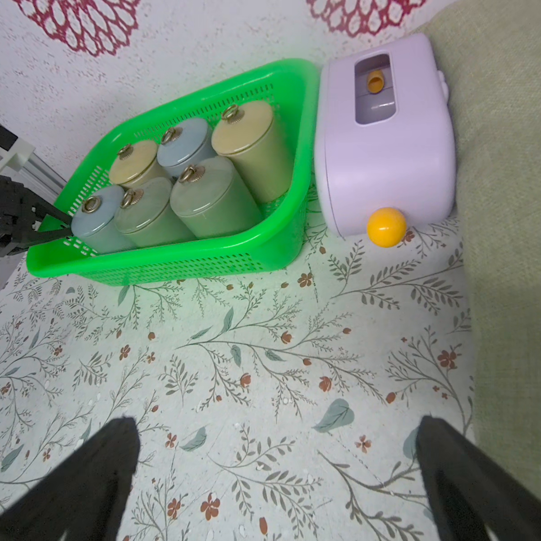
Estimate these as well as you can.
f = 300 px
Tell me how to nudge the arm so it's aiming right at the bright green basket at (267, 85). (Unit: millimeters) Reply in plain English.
16 millimetres to the left and 107 millimetres up to line up with the bright green basket.
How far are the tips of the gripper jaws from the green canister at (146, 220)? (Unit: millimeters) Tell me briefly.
It's 300 millimetres.
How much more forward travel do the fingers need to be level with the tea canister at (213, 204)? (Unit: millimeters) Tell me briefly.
It's 235 millimetres.
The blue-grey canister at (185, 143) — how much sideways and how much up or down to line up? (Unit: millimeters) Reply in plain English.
Needs 118 millimetres to the left and 45 millimetres up to point at the blue-grey canister at (185, 143).
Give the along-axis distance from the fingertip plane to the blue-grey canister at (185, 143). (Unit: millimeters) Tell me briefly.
Around 342 millimetres forward.
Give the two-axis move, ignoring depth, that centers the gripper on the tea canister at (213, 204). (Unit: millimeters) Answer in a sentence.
Move the gripper 67 millimetres to the left and 3 millimetres up.
